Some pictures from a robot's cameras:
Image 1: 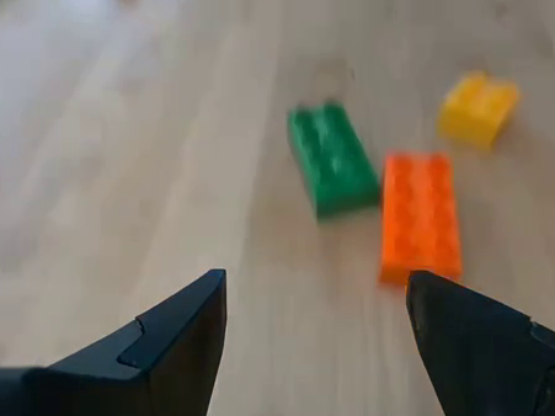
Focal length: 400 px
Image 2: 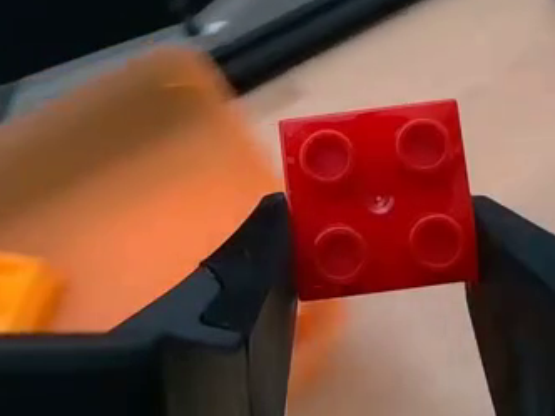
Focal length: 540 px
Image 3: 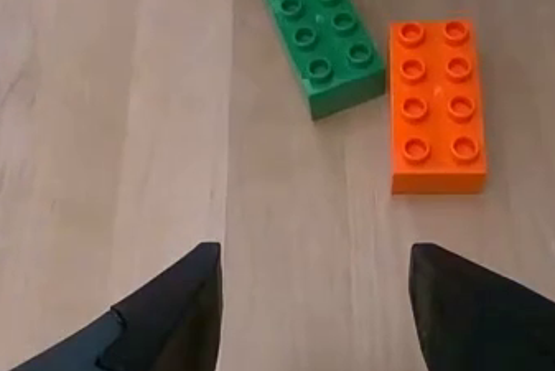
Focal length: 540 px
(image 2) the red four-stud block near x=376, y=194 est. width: 3.0 centimeters
